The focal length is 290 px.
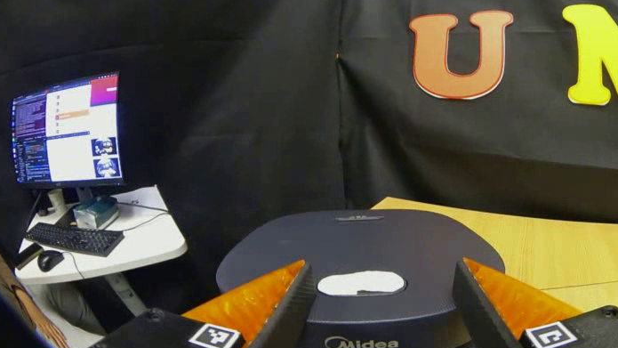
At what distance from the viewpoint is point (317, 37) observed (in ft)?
2.78

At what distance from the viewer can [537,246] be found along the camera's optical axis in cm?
41.6

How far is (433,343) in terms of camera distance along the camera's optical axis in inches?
4.72

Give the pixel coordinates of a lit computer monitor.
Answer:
(67, 129)

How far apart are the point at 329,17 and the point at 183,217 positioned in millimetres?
907

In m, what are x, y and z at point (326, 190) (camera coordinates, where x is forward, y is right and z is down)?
(0.978, 0.060, 0.067)

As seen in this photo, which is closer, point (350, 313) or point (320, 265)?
point (350, 313)

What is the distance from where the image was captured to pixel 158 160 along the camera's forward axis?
32.27 inches

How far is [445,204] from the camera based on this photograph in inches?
28.32

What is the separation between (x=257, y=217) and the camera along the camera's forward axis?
962mm

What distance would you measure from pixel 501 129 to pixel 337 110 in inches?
21.36

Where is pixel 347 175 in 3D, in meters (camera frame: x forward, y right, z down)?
(0.956, 0.130, 0.007)

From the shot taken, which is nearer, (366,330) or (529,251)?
(366,330)

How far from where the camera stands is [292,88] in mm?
866

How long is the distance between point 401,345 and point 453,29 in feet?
2.56

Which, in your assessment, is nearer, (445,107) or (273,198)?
(445,107)

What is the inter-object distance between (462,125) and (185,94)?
0.80m

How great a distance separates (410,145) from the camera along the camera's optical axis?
739 millimetres
